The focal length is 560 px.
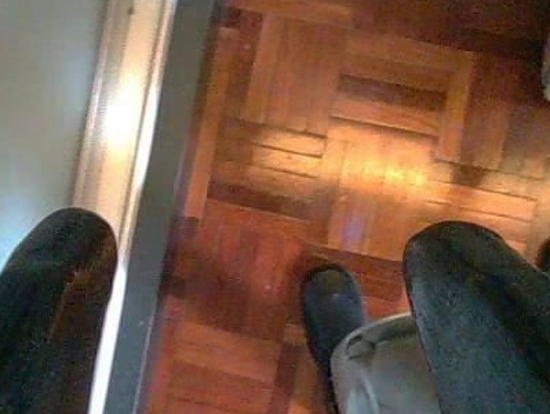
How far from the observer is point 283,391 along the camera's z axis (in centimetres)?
66.8

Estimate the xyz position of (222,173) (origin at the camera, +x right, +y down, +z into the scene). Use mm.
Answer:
(-63, -39, 663)

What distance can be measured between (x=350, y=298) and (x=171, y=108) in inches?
11.35

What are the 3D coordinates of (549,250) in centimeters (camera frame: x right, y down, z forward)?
(31.4, 5.1, 68.0)

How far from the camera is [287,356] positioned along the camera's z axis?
66.5 centimetres

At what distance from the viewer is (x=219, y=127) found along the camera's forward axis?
2.175 feet

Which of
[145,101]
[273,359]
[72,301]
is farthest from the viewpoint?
[273,359]

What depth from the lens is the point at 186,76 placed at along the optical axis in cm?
57.3

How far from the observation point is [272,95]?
0.662 m

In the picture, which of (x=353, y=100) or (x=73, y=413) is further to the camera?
(x=353, y=100)

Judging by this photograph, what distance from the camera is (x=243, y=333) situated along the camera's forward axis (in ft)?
2.184

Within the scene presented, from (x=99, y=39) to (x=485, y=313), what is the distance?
500 mm

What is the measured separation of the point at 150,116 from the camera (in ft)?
1.835

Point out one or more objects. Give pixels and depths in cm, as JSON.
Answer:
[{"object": "parquet floor", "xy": [383, 162], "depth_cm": 66.1}]

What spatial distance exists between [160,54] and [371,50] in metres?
0.246

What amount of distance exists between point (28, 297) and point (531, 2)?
700 mm

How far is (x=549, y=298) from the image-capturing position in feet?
0.249

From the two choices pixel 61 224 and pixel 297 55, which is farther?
pixel 297 55
